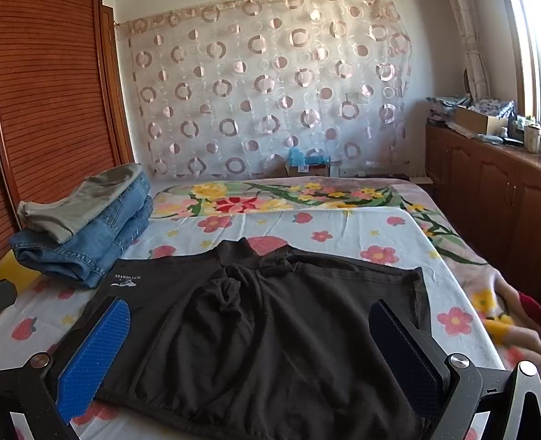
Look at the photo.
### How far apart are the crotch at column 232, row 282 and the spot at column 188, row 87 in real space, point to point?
approx. 1.88 metres

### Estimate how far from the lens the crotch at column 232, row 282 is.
approx. 0.31 metres

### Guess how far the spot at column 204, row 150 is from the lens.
approx. 1.99 metres

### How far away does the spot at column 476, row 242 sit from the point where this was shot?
approx. 1.26 metres

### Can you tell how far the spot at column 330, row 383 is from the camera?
approx. 0.19 metres

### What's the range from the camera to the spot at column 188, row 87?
approx. 1.82 metres

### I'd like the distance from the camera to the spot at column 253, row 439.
approx. 0.15 metres

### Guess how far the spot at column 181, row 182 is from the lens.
approx. 2.11 metres

